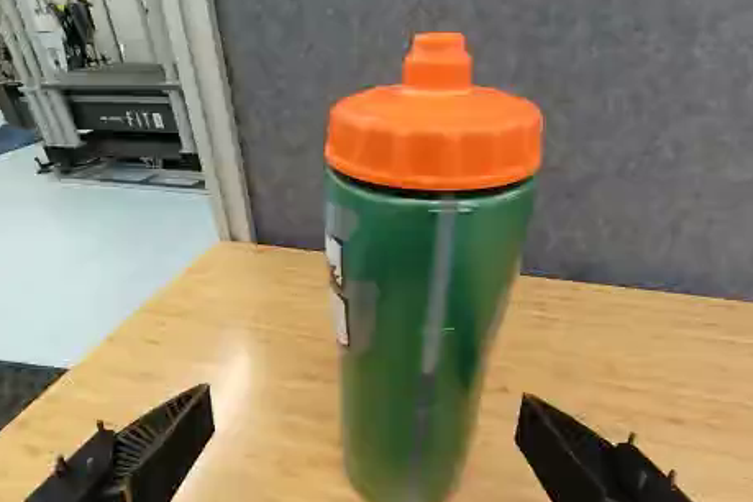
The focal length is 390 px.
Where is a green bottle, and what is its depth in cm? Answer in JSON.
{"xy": [432, 155], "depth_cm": 11.1}
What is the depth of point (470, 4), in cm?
32.5
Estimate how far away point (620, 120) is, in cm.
34.4
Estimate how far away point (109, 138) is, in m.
2.395
